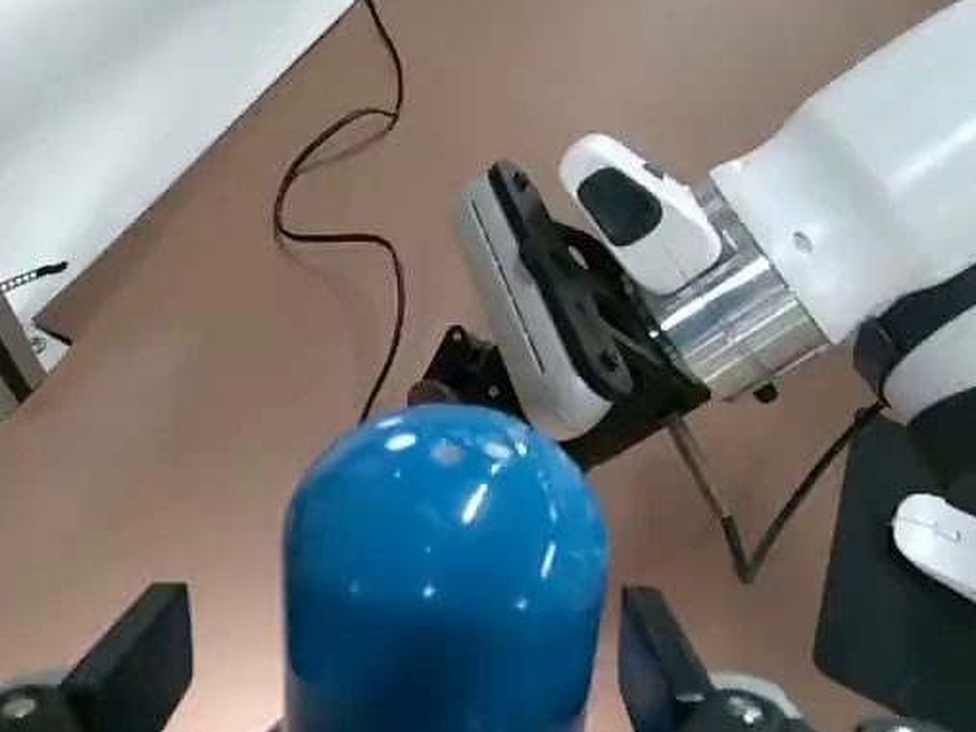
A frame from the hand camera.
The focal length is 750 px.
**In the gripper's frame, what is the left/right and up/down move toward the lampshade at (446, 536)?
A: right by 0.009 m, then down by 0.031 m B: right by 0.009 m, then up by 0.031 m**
B

